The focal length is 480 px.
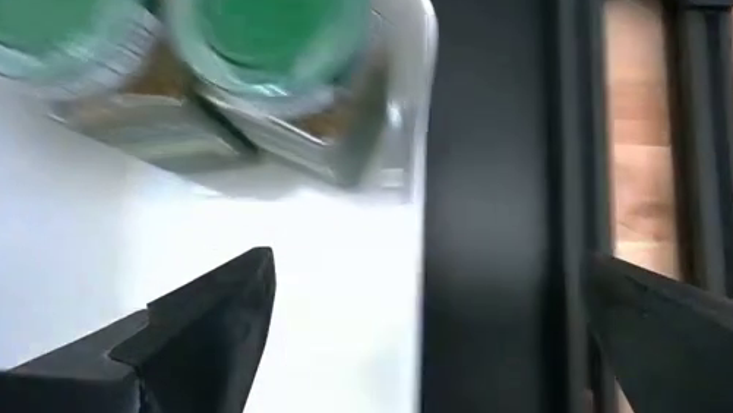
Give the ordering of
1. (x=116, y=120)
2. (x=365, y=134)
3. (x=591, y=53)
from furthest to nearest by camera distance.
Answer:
1. (x=591, y=53)
2. (x=365, y=134)
3. (x=116, y=120)

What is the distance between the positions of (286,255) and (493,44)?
13.6 cm

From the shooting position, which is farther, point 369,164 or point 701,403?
point 369,164

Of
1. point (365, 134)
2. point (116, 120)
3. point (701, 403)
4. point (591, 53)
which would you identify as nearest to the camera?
point (701, 403)

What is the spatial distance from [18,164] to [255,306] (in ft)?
0.412

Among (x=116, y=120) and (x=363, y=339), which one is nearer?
(x=116, y=120)

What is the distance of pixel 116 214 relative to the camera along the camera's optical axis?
0.214m

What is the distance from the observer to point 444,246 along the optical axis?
0.678ft

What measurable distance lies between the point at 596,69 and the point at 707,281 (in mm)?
95

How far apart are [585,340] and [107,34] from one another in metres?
0.183

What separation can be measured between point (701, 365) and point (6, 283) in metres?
0.192

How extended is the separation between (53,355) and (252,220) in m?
0.151

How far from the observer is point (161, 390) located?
0.064 metres

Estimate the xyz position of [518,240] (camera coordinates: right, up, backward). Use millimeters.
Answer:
(66, -15, -204)

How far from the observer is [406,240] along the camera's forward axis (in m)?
0.207

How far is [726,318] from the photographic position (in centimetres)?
6.9

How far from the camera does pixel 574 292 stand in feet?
0.598

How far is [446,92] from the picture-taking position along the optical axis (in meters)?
0.216

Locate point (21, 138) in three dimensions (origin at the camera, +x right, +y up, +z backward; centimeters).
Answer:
(-11.9, 2.4, -16.7)

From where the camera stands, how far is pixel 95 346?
6.4 cm

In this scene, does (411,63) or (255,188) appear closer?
(411,63)

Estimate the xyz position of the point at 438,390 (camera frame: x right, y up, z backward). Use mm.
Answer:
(30, -77, -199)

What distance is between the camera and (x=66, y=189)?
189 millimetres
